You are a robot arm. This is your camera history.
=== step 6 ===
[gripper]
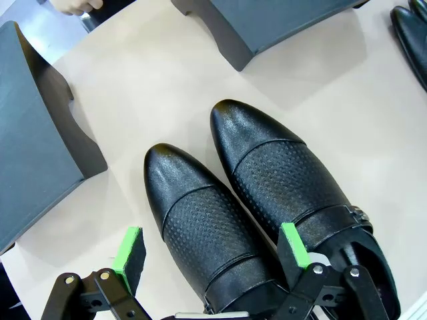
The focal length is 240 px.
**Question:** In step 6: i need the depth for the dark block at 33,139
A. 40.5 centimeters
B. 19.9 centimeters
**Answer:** B. 19.9 centimeters

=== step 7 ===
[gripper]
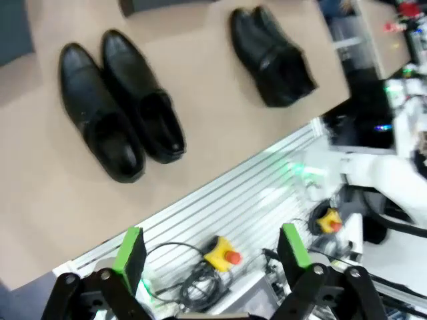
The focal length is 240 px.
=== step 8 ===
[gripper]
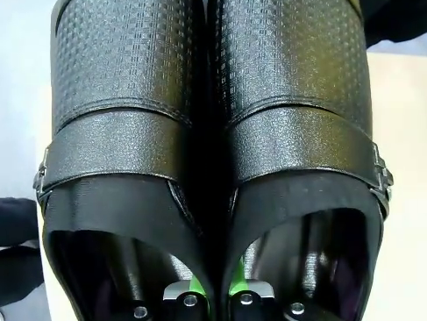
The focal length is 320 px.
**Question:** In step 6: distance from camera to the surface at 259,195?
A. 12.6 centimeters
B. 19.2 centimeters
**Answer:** B. 19.2 centimeters

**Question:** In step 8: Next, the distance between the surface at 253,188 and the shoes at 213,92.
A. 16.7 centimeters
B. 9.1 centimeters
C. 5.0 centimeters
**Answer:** C. 5.0 centimeters

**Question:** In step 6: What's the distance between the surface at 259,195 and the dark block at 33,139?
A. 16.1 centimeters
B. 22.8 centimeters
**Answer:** B. 22.8 centimeters

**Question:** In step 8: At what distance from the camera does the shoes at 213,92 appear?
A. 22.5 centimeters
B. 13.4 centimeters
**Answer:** B. 13.4 centimeters

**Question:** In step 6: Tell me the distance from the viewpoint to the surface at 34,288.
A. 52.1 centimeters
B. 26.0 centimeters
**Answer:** B. 26.0 centimeters

